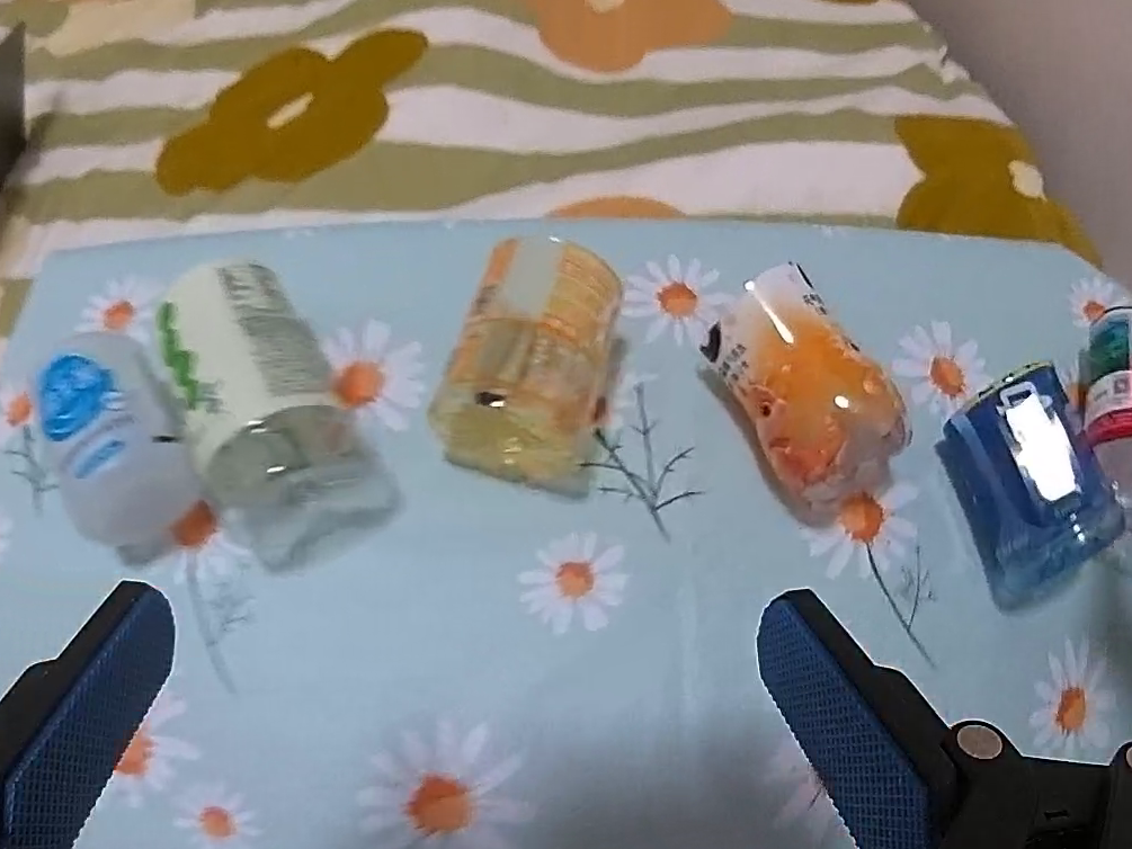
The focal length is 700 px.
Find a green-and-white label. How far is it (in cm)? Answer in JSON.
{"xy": [260, 402], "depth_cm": 23.5}
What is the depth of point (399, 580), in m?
0.263
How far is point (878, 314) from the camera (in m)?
0.305
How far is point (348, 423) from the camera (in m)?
0.262
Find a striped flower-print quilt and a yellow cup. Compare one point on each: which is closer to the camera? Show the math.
Striped flower-print quilt: at (474, 39), depth: about 65.6 cm
Yellow cup: at (532, 368), depth: about 23.8 cm
Comparison: 23.8 < 65.6
Answer: yellow cup
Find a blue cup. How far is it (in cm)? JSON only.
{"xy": [1026, 479], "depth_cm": 20.9}
